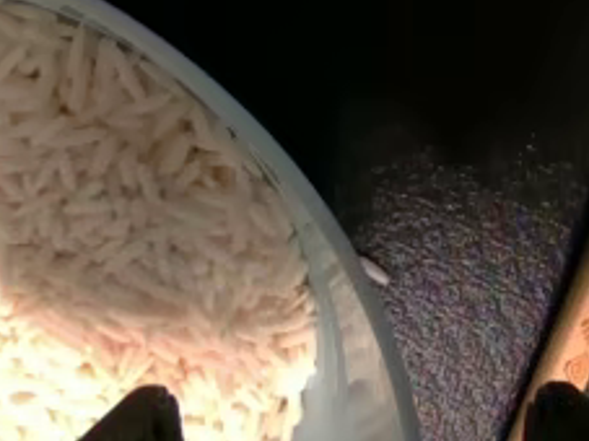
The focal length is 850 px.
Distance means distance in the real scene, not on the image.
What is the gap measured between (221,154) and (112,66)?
1.7 cm

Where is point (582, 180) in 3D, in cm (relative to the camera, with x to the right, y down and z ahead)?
(4.2, -0.6, 12.1)

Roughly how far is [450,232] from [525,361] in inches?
0.96

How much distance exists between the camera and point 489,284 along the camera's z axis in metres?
0.127

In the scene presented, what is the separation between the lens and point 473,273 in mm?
127

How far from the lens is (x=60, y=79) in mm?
106

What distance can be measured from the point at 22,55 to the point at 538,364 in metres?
0.087

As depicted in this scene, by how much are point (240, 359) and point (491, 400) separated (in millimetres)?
42

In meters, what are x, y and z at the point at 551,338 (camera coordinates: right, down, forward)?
(0.039, 0.018, 0.128)

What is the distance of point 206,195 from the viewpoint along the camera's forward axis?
0.358 ft

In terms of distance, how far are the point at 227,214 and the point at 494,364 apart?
5.0 cm

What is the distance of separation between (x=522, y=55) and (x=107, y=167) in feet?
0.192

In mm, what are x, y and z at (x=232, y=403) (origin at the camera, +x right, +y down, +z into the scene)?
(-8, 25, 123)

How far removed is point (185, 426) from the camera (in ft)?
0.410

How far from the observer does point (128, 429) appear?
0.084m

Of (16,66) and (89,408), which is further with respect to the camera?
(89,408)

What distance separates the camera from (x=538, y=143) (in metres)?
0.120

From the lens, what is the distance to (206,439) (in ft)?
0.413

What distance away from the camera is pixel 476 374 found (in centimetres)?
13.2
